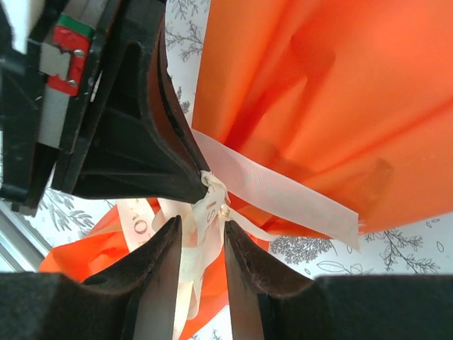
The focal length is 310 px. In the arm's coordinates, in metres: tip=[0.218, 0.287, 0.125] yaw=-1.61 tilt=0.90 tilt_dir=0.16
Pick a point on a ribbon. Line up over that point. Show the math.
Ribbon: at (264, 189)
Going straight down, the gripper lands at: (212, 220)
Offset right in the image ≈ 0.027 m
Offset up in the image ≈ 0.018 m
Image right, in the arm's axes = (cos(yaw), sin(yaw)) = (cos(-1.61), sin(-1.61)) = (-0.039, -0.999)
Image up, in the arm's axes = (-sin(yaw), cos(yaw)) = (0.999, -0.039)
Move = offset right · image right + offset up · image up = 0.027 · (-0.039, -0.999) + 0.018 · (0.999, -0.039) = (0.017, -0.028) m
New position = tip + move = (0.218, 0.287) + (0.017, -0.028) = (0.235, 0.259) m
Distance to move = √(0.017² + (-0.028)²) = 0.033 m
Lined up before moving (within 0.02 m)? 0.033 ≥ 0.02, so no
